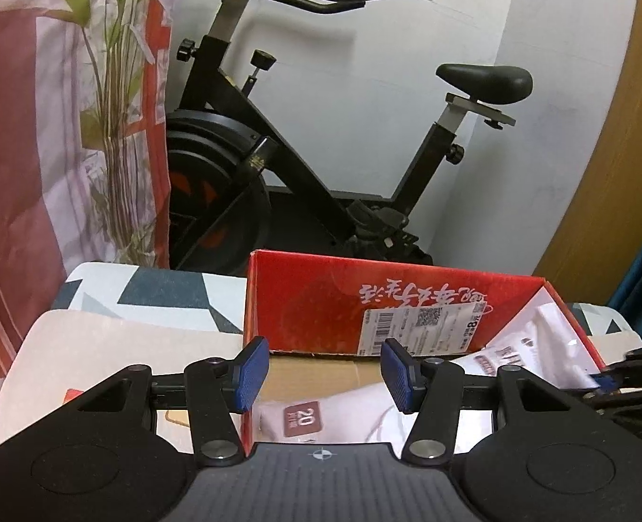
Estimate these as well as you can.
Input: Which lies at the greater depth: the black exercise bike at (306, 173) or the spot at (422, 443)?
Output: black exercise bike at (306, 173)
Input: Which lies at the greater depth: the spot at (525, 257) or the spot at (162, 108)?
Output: spot at (525, 257)
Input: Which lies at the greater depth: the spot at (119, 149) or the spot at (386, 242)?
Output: spot at (386, 242)
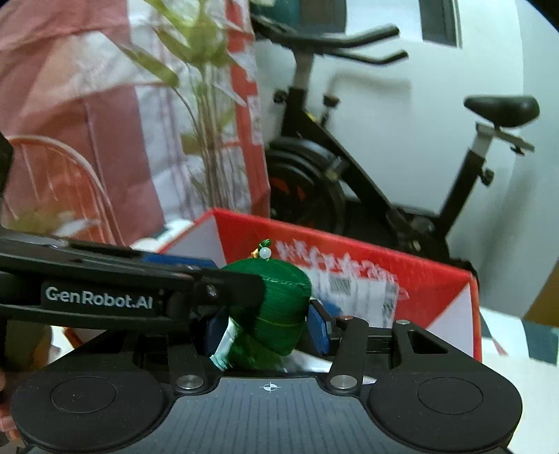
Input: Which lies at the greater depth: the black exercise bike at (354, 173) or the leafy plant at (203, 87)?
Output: black exercise bike
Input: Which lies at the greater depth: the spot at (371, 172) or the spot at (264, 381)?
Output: spot at (371, 172)
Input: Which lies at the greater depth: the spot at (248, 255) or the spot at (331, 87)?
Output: spot at (331, 87)
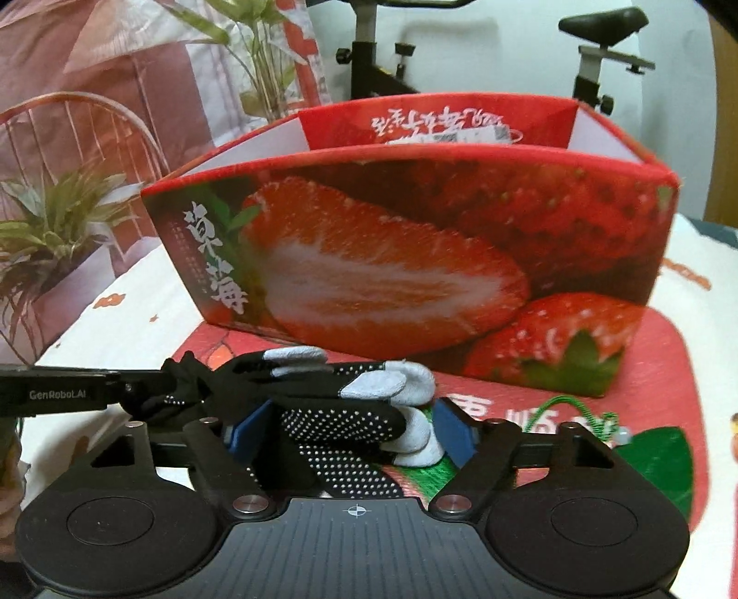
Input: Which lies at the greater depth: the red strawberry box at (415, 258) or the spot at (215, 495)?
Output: red strawberry box at (415, 258)
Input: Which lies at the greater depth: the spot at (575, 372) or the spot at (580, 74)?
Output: spot at (580, 74)
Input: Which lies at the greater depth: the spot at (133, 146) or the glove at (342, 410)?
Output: spot at (133, 146)
